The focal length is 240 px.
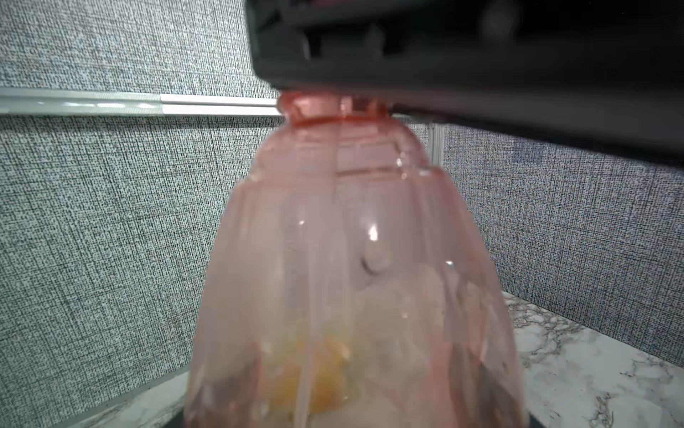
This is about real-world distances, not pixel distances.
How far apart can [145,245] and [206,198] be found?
0.128 m

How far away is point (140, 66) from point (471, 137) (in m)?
0.754

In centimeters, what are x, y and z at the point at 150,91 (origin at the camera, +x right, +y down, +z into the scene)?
(-32.2, -19.3, 38.9)

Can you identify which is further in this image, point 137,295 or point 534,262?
point 534,262

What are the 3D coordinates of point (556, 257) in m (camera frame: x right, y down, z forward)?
(0.505, 0.090, 0.570)

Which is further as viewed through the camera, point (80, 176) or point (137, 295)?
point (137, 295)

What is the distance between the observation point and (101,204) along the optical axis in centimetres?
39.2

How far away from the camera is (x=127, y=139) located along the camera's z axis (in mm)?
389

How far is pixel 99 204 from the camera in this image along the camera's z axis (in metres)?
0.391

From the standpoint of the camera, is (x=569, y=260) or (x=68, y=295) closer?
(x=68, y=295)

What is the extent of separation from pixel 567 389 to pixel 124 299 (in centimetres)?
77.7

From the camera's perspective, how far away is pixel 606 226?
1.613ft

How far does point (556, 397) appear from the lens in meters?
0.373

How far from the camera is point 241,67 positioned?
1.497 ft

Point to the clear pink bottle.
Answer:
(351, 277)

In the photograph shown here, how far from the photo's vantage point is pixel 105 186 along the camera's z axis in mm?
389

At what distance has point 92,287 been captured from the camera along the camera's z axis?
407 mm

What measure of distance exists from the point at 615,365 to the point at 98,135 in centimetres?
93.5
